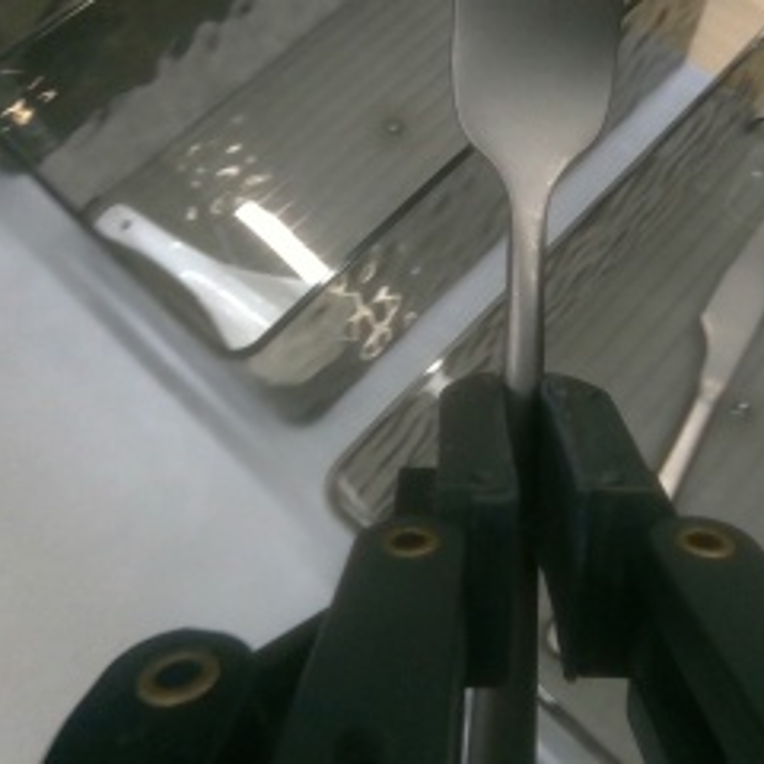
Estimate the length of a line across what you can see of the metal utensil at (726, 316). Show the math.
Real size ≈ 2.1 cm
Edges: (706, 306), (755, 330)
Apparent size = √((755 − 706)² + (330 − 306)²) = 55 px
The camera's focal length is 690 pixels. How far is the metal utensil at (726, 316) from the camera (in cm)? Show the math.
Depth = focal length × real size / apparent size = 690 × 2.1 / 55 = 26.3 cm
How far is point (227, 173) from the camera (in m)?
0.311
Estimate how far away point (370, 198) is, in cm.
30.4
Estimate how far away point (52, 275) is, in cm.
29.8
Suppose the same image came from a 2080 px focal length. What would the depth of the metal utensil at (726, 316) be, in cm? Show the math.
Depth = focal length × real size / apparent size = 2080 × 2.1 / 55 = 79.4 cm
